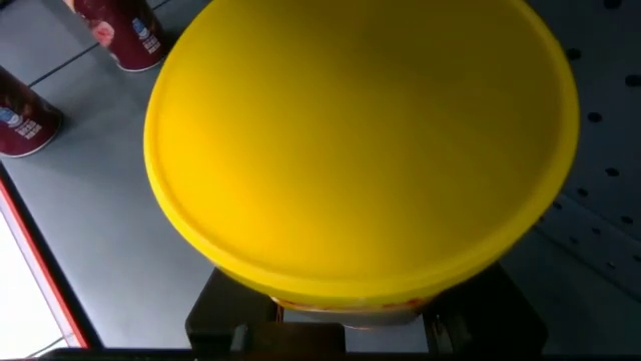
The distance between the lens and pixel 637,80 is 152 mm.
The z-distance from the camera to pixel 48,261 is 279 mm.
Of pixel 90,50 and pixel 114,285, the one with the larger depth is pixel 90,50.
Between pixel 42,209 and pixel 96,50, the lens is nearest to pixel 42,209.
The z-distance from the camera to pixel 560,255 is 247 mm.
